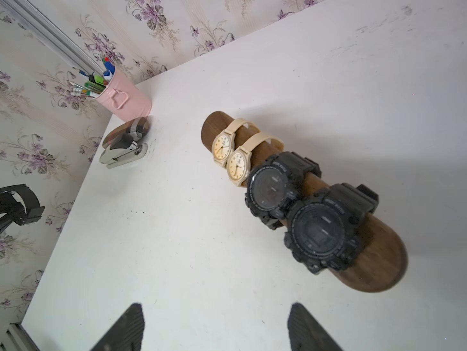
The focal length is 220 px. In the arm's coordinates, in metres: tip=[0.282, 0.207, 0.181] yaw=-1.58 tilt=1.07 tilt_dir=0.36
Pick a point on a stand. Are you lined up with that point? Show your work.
Stand: at (382, 264)
Where the gripper would land, going straight down: (305, 317)
Gap right in the image ≈ 0.073 m
Gap up in the image ≈ 0.029 m
Image right, in the arm's axes = (cos(yaw), sin(yaw)) = (cos(-1.58), sin(-1.58)) = (-0.009, -1.000)
Image up, in the arm's axes = (-sin(yaw), cos(yaw)) = (1.000, -0.009)
Move = gap right · image right + gap up · image up = 0.073 · (-0.009, -1.000) + 0.029 · (1.000, -0.009) = (0.028, -0.073) m
New position = tip + move = (0.282, 0.207) + (0.028, -0.073) = (0.310, 0.134) m
Distance to move = √(0.028² + (-0.073)²) = 0.078 m
Lined up (within 0.02 m)? 0.078 ≥ 0.02, so no
